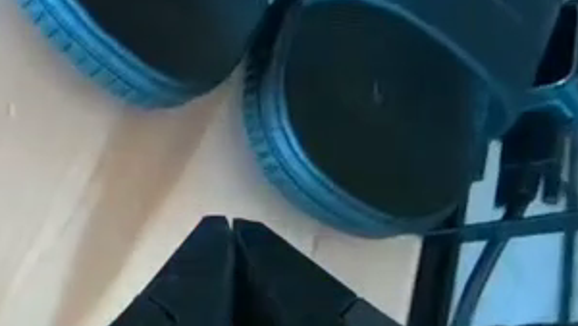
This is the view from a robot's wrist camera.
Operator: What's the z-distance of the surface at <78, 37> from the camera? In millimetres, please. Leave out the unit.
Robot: 152
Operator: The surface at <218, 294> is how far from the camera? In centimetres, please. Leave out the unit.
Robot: 7.6
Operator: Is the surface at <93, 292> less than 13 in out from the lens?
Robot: Yes.
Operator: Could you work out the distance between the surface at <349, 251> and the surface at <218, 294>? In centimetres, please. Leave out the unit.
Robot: 16.1
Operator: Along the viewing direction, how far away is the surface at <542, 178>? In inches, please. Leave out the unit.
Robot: 10.0
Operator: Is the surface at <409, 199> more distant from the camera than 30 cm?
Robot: No.
